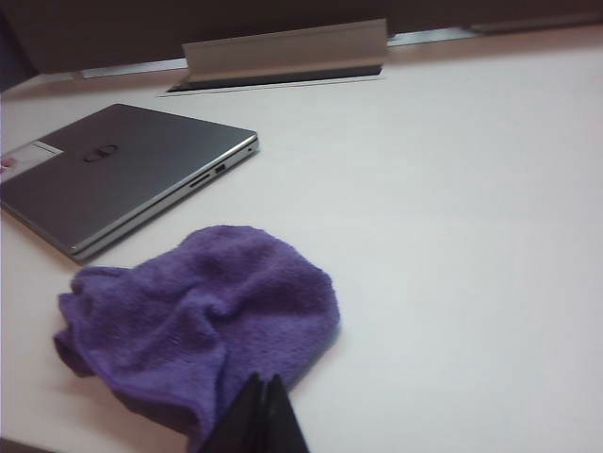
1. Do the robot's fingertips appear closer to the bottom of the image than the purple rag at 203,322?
yes
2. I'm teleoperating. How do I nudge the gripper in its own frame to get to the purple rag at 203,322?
left by 2.1 inches, then down by 3.6 inches, then forward by 4.5 inches
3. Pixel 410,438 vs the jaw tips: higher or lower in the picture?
lower
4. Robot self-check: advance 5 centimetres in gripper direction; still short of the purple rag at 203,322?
yes
